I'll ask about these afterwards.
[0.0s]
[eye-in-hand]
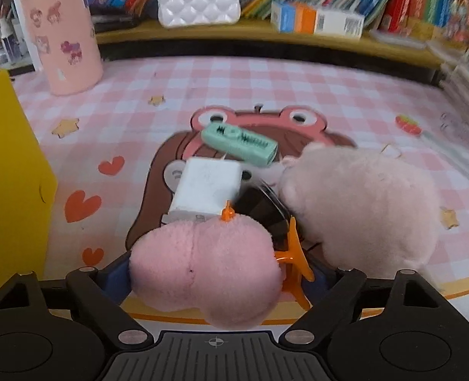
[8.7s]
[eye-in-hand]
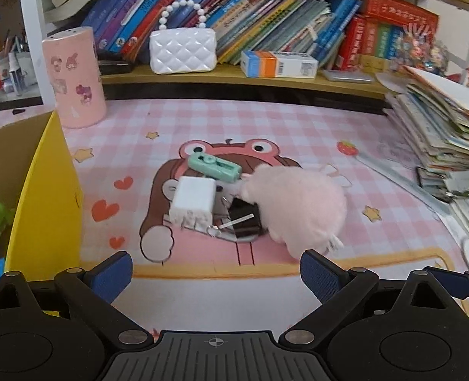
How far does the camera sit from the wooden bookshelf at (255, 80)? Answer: Approx. 0.516 metres
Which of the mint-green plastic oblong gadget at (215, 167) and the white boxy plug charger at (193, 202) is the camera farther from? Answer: The mint-green plastic oblong gadget
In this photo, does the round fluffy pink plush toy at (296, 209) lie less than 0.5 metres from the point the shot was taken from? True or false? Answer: True
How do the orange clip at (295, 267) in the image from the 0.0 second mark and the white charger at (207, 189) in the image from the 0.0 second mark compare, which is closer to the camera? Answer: The orange clip
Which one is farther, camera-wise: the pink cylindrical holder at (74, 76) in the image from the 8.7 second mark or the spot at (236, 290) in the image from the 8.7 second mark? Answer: The pink cylindrical holder at (74, 76) in the image from the 8.7 second mark
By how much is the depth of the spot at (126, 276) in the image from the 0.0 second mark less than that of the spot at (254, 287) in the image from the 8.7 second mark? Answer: 0.136 metres
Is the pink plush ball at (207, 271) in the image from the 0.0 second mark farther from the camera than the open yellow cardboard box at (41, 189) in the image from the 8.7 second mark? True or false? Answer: False
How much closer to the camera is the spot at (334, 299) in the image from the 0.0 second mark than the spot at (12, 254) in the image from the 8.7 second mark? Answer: 0.043 metres
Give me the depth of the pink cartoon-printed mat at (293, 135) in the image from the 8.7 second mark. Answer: Approx. 0.445 metres
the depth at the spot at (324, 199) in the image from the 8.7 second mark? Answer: Approx. 0.245 metres
